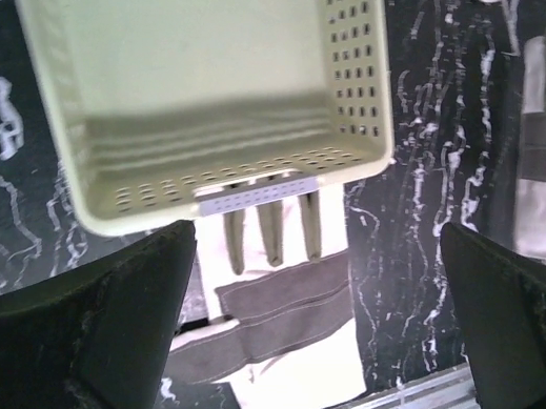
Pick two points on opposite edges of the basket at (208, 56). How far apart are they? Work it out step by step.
Physical span ≈ 20.9 cm
Opposite edges: (38, 80), (386, 53)
Apparent span = √((386 − 38)² + (80 − 53)²) = 349 px
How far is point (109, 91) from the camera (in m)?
0.29
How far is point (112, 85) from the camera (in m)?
0.29
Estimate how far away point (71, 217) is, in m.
0.29
